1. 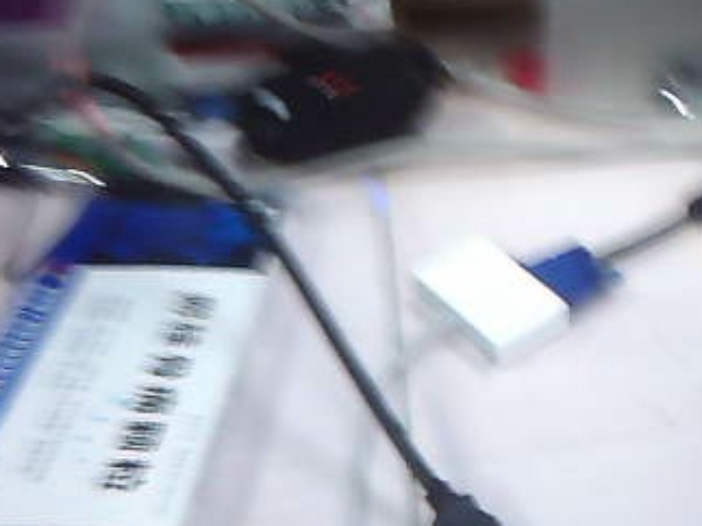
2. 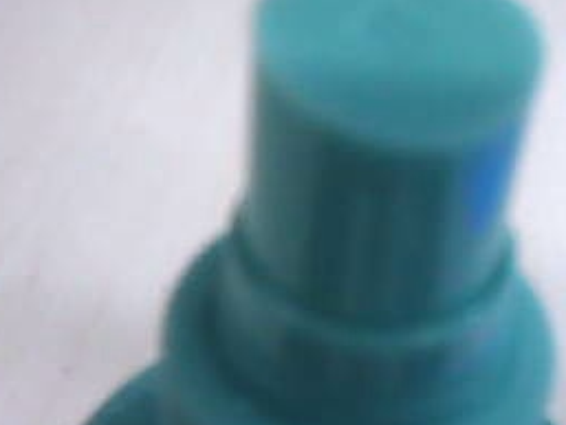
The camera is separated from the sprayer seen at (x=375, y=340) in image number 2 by 58mm.
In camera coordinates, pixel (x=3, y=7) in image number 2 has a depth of 255mm.
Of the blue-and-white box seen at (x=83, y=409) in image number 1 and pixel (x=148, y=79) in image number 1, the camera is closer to the blue-and-white box seen at (x=83, y=409) in image number 1.
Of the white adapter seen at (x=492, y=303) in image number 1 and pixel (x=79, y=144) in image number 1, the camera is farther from pixel (x=79, y=144) in image number 1.
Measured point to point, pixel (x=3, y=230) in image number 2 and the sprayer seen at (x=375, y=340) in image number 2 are 153mm apart.
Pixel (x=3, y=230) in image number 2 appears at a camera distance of 199mm.
